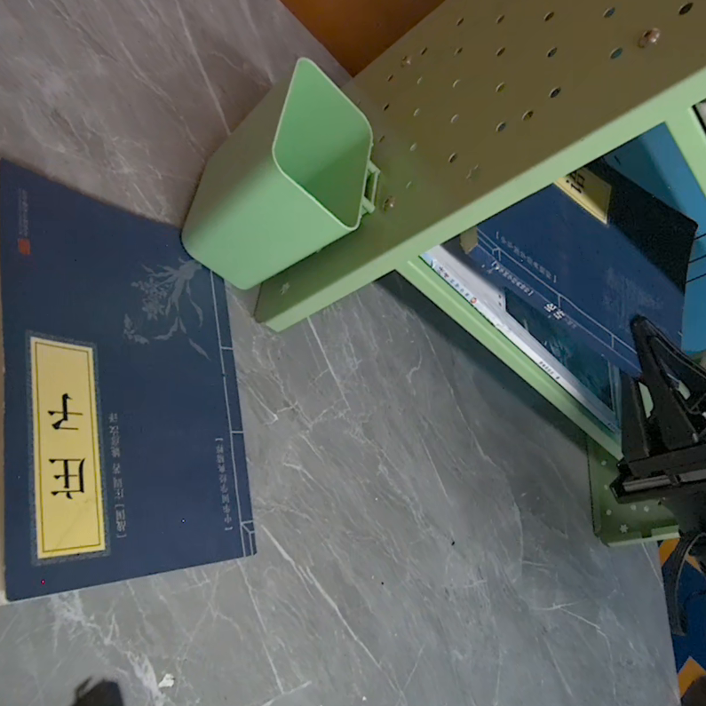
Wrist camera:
Suppose the yellow label near (60,363) gets the label 'larger item' and the thin navy book near (114,456) gets 'smaller item'. Is that labeling mistaken?
yes
If your backpack had only a little room left, which would be harder to squeeze in: the thin navy book near (114,456) or the yellow label near (60,363)?
the thin navy book
